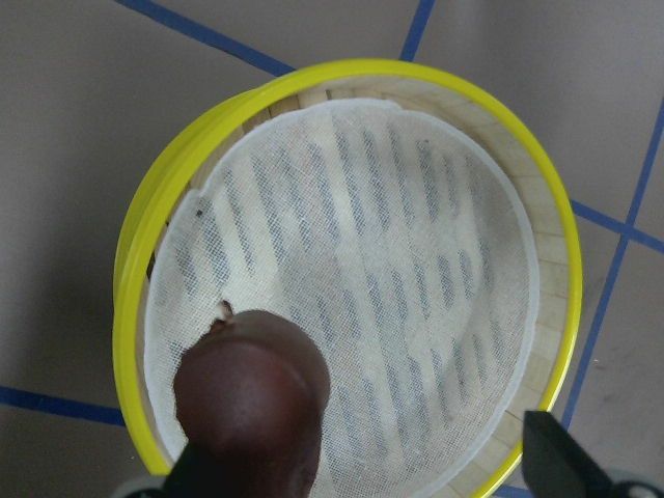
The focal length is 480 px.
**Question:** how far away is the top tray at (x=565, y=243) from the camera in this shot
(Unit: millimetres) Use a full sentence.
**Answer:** The top tray at (x=565, y=243) sits 243 millimeters from the camera.

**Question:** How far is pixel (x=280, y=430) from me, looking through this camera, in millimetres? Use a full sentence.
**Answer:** The camera is separated from pixel (x=280, y=430) by 117 millimeters.

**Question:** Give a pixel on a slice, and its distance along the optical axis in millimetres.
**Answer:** The camera can't see the slice from here.

